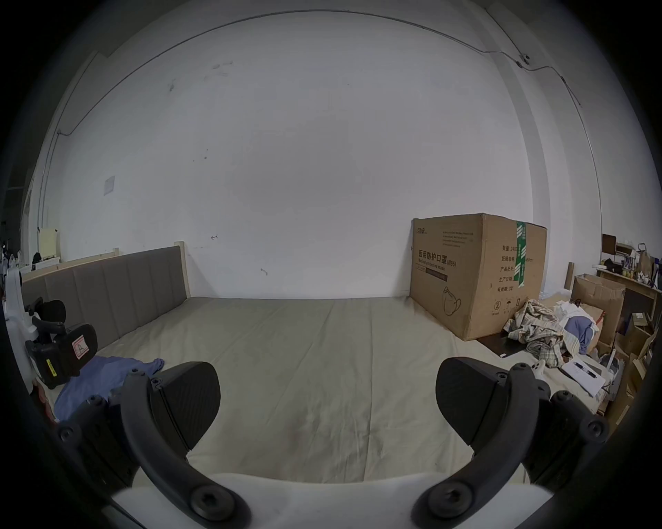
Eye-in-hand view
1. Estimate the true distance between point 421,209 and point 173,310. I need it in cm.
I'd say 160.8 cm.
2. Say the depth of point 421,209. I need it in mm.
That's 1111 mm.
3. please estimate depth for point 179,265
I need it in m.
I'd estimate 1.023 m.
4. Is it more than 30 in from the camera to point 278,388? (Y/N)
N
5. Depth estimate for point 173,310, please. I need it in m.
I'd say 0.867 m.
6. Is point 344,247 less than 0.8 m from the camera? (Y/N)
N
